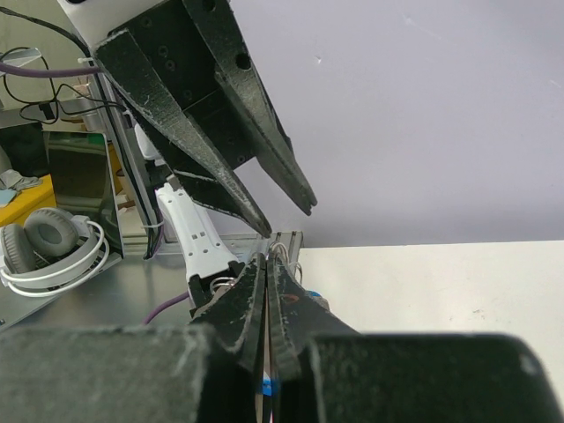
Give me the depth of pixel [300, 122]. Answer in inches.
Maybe 25.3 inches.
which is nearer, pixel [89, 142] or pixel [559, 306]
The nearer one is pixel [559, 306].
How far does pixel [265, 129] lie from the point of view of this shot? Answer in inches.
It's 7.2 inches away.
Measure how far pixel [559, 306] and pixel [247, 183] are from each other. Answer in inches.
20.1 inches
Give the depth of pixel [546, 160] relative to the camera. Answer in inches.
Close to 24.4 inches.
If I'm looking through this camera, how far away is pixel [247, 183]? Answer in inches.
28.3 inches.
